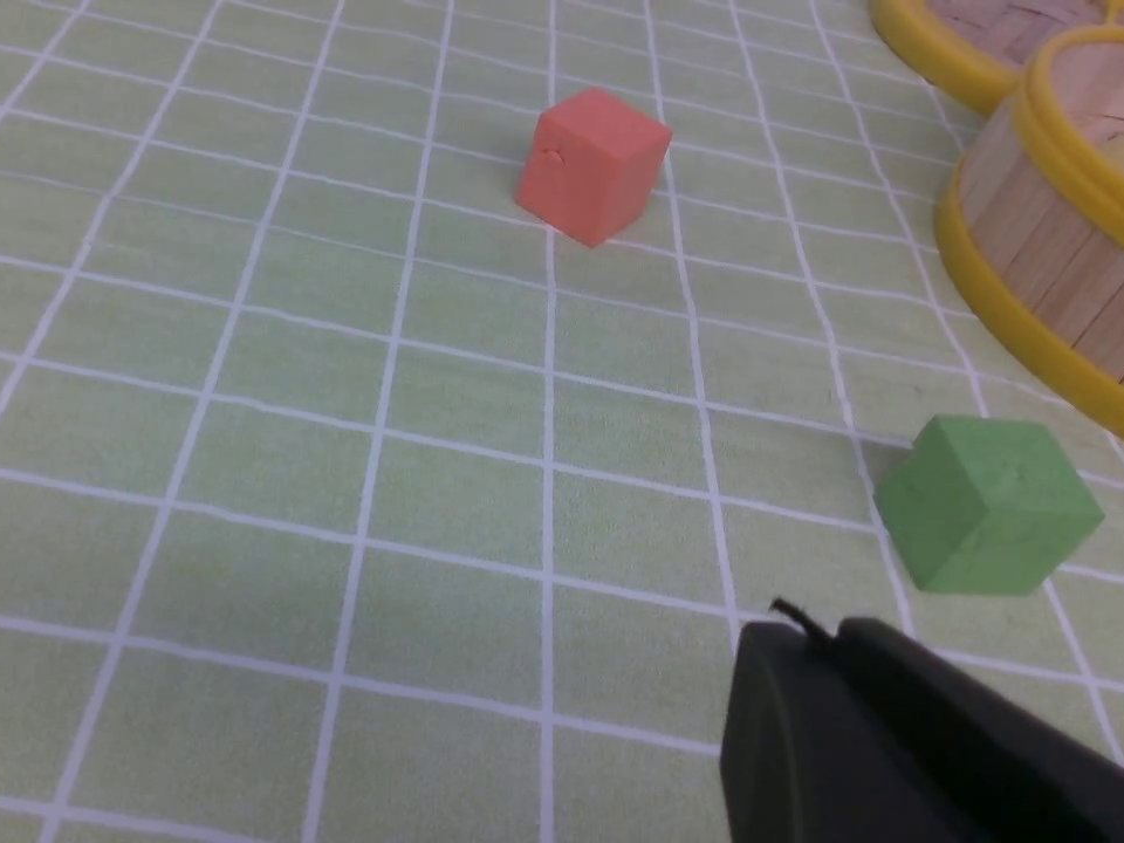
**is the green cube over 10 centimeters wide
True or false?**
false

